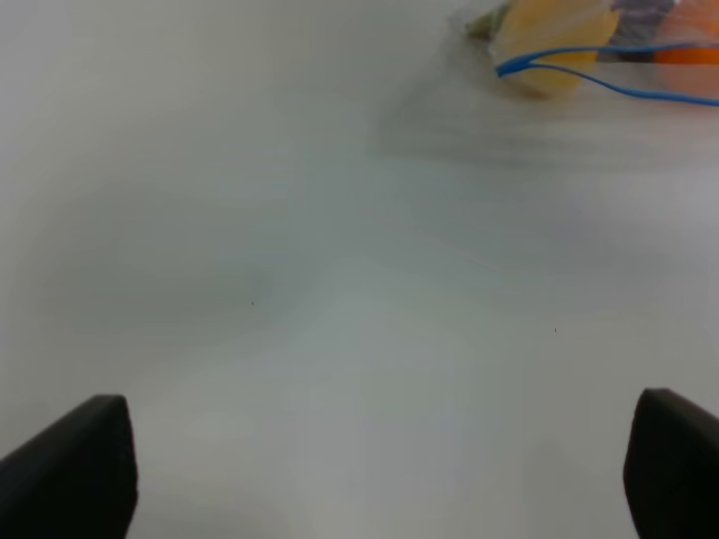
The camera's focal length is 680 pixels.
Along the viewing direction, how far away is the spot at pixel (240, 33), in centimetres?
Approximately 58.5cm.
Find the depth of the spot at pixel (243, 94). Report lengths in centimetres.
Approximately 53.9cm.
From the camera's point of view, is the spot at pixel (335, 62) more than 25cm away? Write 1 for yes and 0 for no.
1
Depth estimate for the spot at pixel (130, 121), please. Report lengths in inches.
Approximately 20.3in.
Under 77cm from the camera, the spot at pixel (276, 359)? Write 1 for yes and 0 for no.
1
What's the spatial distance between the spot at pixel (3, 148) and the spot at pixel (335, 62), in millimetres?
Approximately 261mm.
